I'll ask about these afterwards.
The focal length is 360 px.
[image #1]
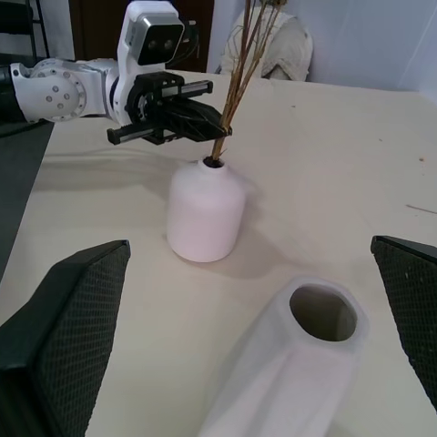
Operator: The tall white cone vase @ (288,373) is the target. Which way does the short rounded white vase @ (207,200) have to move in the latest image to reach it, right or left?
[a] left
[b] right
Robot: b
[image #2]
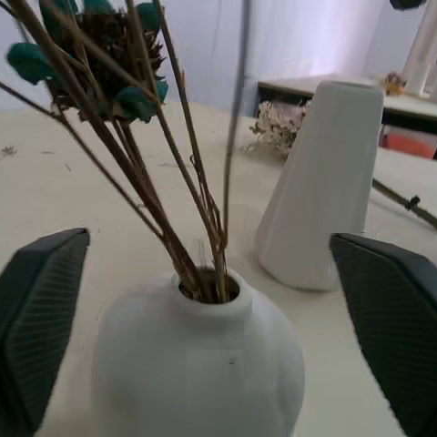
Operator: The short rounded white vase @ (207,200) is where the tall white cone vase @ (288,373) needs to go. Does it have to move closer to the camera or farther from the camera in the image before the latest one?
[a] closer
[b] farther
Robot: b
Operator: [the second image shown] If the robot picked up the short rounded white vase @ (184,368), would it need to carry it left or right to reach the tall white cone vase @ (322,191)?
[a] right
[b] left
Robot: a
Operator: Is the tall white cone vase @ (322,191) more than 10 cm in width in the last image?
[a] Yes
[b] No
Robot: b
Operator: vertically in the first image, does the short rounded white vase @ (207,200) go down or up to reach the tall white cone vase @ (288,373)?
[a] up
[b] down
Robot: b
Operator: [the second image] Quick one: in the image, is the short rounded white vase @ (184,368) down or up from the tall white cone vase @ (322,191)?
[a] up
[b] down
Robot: b
